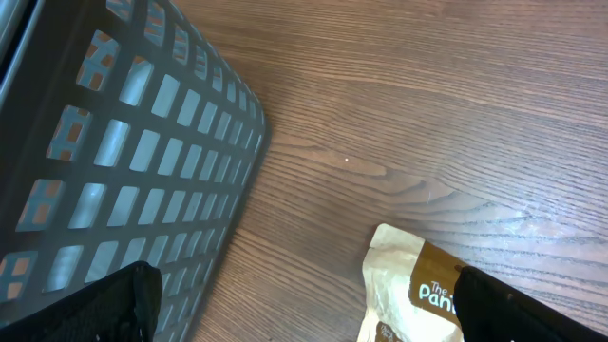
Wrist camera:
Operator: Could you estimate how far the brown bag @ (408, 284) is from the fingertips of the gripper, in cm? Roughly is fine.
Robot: 20
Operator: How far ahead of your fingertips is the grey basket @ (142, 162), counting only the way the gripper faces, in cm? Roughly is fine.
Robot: 10
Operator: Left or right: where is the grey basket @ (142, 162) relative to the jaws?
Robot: left
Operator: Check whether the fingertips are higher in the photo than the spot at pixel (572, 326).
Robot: yes
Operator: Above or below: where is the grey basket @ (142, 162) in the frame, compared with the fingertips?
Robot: above
